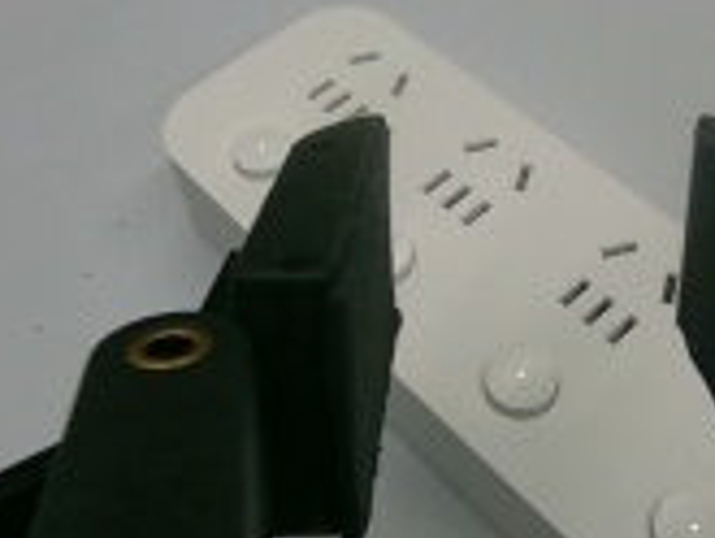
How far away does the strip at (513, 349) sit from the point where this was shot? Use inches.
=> Roughly 7.3 in.
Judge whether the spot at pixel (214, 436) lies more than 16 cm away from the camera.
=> No.
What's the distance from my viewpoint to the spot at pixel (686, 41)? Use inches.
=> Roughly 10.6 in.
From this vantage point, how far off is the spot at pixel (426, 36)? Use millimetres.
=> Roughly 287 mm.
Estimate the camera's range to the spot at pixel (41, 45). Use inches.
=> Roughly 12.3 in.
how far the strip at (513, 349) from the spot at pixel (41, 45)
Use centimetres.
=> Roughly 20.2 cm.
